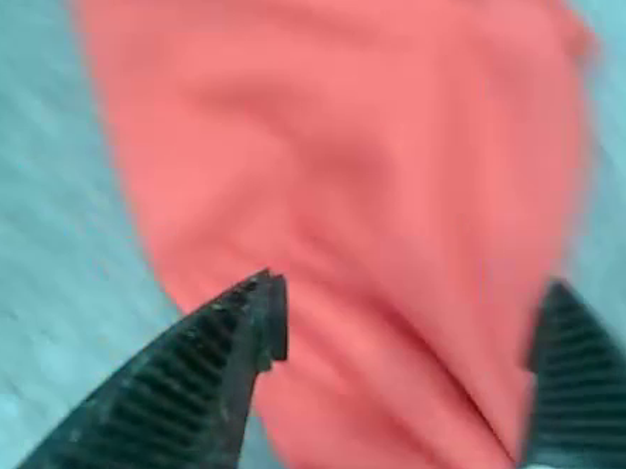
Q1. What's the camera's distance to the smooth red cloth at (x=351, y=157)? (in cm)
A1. Roughly 22.8 centimeters

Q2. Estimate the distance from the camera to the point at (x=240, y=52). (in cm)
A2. Roughly 21.6 centimeters

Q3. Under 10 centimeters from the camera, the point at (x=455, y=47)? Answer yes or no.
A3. No

